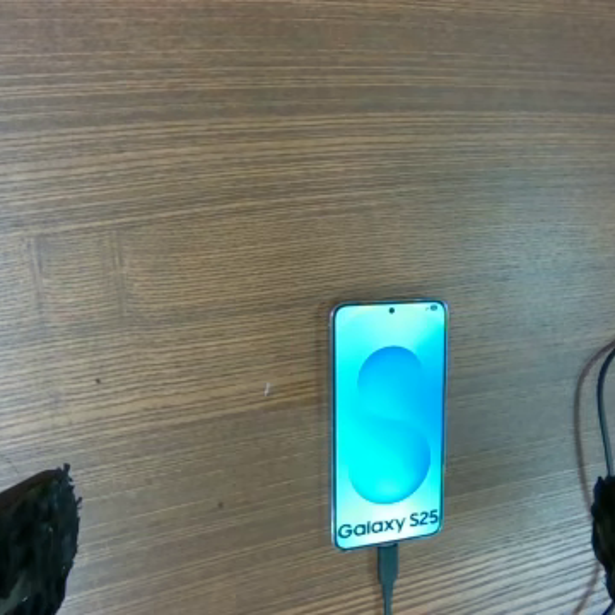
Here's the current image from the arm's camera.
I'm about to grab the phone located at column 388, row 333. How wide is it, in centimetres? 6.7 centimetres
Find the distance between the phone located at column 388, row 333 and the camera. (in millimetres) 312 millimetres
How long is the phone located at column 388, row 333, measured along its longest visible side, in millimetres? 143 millimetres
